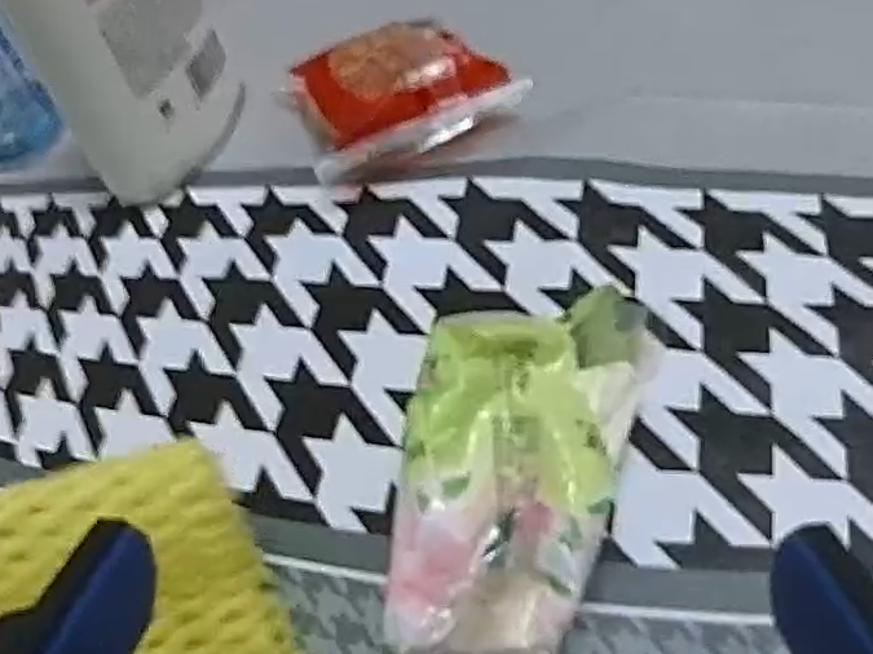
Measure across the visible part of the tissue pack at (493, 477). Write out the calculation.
Physical size ≈ 4.3 cm
Opposite edges: (402, 453), (614, 511)
Apparent size = √((614 − 402)² + (511 − 453)²) = 220 px
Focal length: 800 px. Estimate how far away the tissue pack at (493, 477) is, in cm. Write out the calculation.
Distance from the camera = focal length × physical size ÷ apparent size = 800 × 4.3 ÷ 220 = 15.6 cm
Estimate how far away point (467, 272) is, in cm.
22.6
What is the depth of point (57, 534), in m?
0.137
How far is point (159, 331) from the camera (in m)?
0.235
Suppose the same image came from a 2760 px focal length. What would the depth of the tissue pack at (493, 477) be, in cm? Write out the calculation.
Distance from the camera = focal length × physical size ÷ apparent size = 2760 × 4.3 ÷ 220 = 53.9 cm
